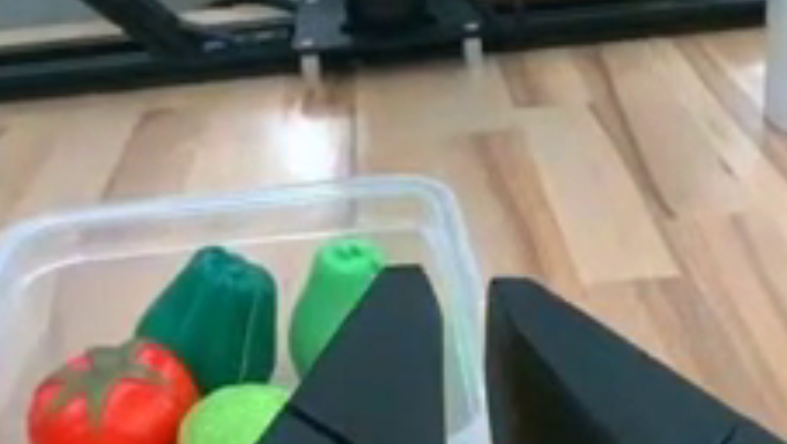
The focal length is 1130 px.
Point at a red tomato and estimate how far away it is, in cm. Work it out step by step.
Pixel: (109, 411)
Endpoints: (27, 412), (193, 403)
Size in pixels = √((193 - 27)² + (412 - 403)²) = 166 px
Physical size ≈ 5.3 cm
Distance from the camera = focal length × physical size / size in pixels = 1130 × 5.3 / 166 = 36.1 cm
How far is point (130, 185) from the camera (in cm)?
61.9
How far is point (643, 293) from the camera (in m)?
0.461
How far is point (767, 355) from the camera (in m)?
0.412
